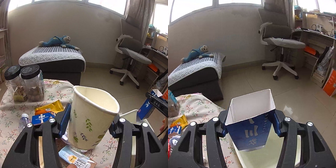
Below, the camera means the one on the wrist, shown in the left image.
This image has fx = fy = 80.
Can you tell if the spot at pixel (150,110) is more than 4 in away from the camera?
Yes.
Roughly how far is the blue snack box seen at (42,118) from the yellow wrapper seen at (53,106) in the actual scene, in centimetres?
8.7 cm.
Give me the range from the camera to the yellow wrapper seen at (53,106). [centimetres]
32.4 cm.
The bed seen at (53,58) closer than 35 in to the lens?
Yes.
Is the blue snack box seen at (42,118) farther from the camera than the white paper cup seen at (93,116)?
Yes.
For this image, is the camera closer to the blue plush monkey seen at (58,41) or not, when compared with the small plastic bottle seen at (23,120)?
No.
